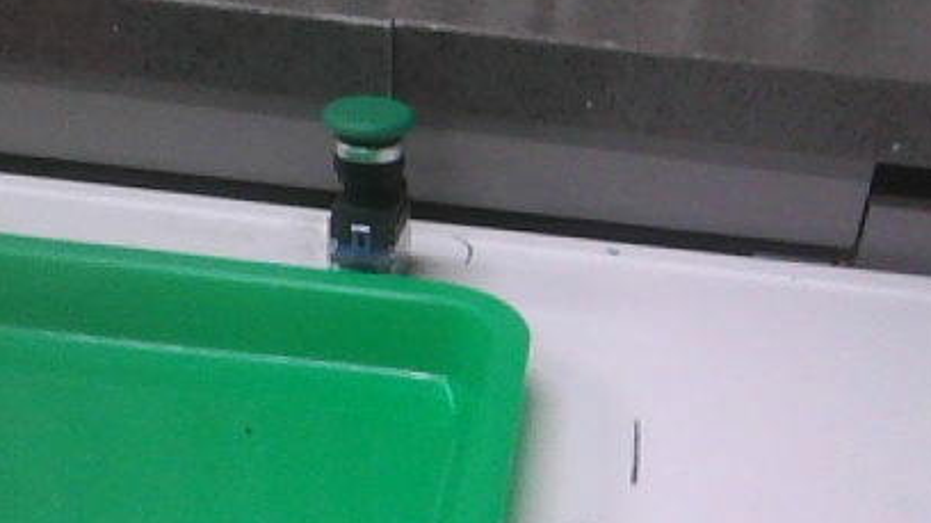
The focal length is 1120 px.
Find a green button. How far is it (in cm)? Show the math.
Pixel: (363, 119)
Edges: (325, 121), (414, 121)
Span in pixels = 414 - 325 = 89 px
Real span: about 3.6 cm
Depth = focal length * real span / span in pixels = 1120 * 3.6 / 89 = 45.3 cm
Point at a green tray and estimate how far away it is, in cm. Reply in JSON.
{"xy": [160, 515], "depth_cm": 35.2}
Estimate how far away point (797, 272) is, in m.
0.54
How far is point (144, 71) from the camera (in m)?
0.52
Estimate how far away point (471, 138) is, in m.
0.53
